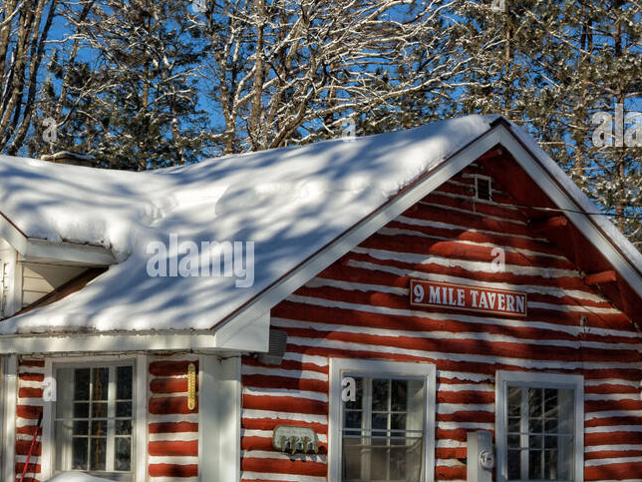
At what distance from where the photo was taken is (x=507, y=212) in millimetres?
16254

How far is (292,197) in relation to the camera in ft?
49.6

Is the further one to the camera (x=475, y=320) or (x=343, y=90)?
(x=343, y=90)

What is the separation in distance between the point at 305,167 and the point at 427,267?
2056mm

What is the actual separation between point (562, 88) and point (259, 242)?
2149cm

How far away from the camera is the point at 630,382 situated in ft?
57.8

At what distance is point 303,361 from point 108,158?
69.2ft

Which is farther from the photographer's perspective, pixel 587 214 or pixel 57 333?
pixel 587 214

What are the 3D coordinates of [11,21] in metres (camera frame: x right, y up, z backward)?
(-7.56, 5.37, -30.52)

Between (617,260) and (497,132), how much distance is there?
2571 mm

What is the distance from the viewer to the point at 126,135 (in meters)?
33.6

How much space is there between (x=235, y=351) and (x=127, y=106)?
2296 centimetres

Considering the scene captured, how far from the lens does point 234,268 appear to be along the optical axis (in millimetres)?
13414

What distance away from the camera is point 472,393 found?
1537 cm

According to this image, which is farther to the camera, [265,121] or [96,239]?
[265,121]

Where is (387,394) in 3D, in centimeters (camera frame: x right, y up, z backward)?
(76, -176, -1450)

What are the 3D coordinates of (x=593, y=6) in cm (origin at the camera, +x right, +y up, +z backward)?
(697, 600, -3359)

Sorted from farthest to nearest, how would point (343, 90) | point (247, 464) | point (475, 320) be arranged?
1. point (343, 90)
2. point (475, 320)
3. point (247, 464)

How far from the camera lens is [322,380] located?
1367 centimetres

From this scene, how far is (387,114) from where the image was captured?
101ft

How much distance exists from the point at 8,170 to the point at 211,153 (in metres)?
19.3

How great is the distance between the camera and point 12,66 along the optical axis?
30638mm

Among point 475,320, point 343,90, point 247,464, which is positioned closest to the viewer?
point 247,464
